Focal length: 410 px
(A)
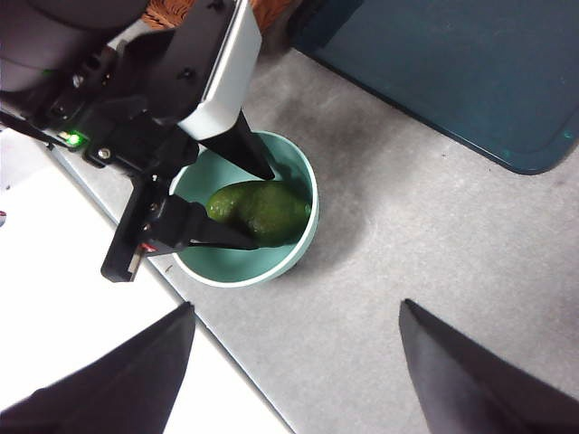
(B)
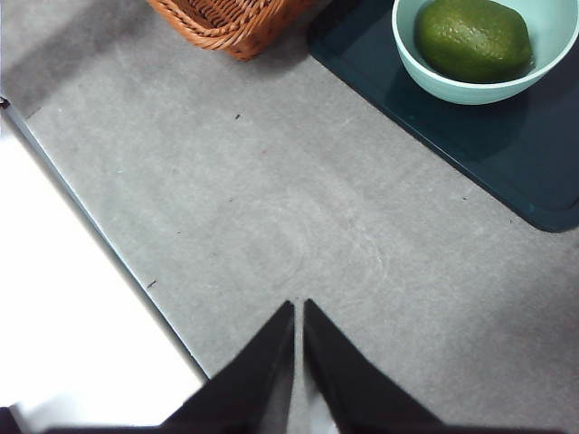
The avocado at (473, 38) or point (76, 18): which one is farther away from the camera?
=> point (76, 18)
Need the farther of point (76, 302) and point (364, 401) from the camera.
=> point (76, 302)
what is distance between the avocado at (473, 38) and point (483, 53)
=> roughly 0.013 m
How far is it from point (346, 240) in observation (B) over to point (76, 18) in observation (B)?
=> roughly 0.367 m
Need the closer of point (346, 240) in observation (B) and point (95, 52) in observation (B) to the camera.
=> point (346, 240) in observation (B)
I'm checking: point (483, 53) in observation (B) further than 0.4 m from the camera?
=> no
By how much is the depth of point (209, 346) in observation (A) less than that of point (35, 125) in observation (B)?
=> 0.067 m
